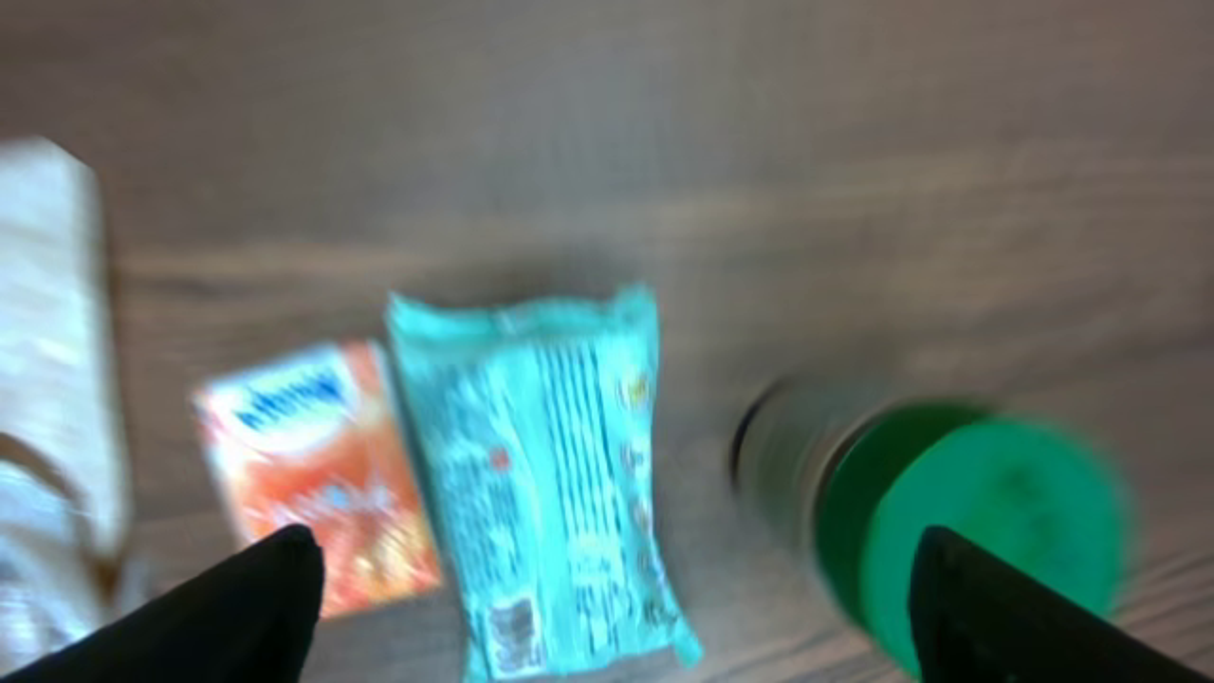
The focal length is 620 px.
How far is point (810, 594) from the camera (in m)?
0.22
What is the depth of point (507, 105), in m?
0.19
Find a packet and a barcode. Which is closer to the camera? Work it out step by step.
Packet: at (528, 376), depth ~ 16.9 cm
Barcode: at (516, 653), depth ~ 18.9 cm
Depths: 16.9 < 18.9
Closer to the camera: packet
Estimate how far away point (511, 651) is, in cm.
18.9
